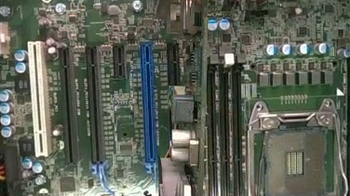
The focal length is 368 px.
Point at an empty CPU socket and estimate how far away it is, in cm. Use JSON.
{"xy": [295, 167], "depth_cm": 29.5}
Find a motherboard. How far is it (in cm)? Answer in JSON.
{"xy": [299, 18], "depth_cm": 28.6}
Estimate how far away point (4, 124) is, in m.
0.274
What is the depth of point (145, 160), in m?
0.284
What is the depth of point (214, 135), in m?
0.289
